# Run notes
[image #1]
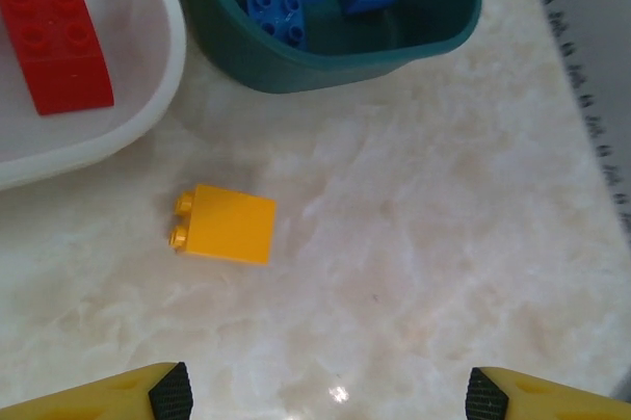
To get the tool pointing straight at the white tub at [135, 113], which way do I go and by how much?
left 68 mm, up 48 mm

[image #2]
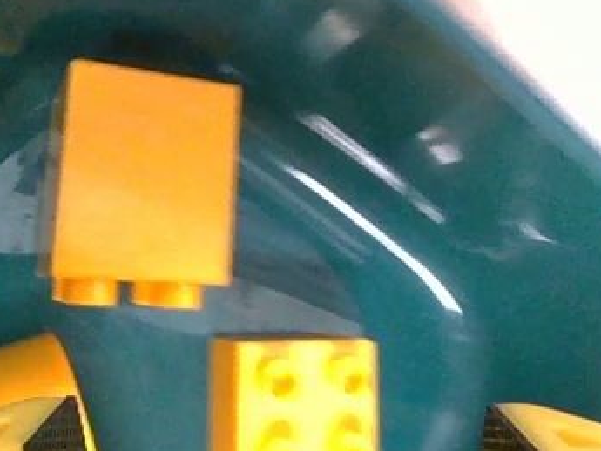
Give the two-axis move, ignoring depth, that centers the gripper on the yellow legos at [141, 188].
left 26 mm, up 16 mm

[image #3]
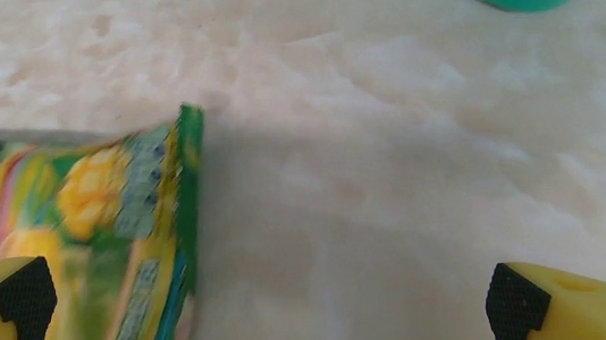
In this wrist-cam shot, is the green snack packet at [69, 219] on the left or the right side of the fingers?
left

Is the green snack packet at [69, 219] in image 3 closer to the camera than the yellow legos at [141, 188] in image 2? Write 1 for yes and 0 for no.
0

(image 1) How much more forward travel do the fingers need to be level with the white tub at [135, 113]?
78 mm

